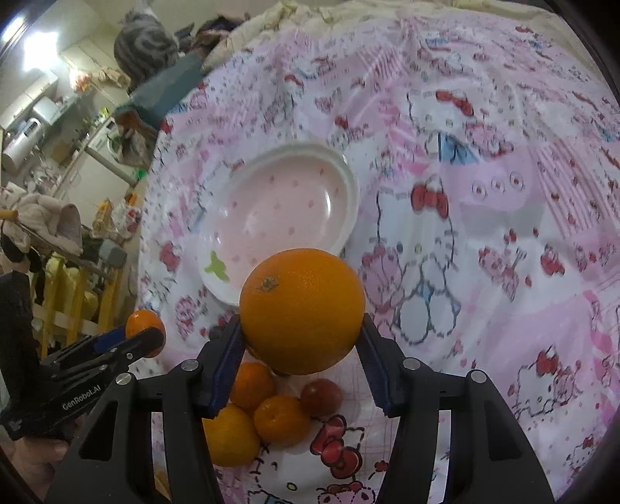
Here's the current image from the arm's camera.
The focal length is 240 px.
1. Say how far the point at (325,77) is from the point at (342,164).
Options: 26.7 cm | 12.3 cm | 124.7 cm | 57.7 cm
26.7 cm
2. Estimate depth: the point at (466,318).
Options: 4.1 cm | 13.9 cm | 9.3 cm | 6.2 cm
13.9 cm
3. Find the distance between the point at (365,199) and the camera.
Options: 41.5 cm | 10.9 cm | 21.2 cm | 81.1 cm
21.2 cm
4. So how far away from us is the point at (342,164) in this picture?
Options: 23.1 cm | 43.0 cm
23.1 cm
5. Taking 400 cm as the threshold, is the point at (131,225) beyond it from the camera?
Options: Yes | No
No
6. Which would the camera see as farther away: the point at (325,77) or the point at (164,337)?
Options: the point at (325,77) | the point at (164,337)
the point at (325,77)
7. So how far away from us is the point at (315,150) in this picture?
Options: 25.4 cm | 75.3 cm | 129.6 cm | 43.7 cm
25.4 cm
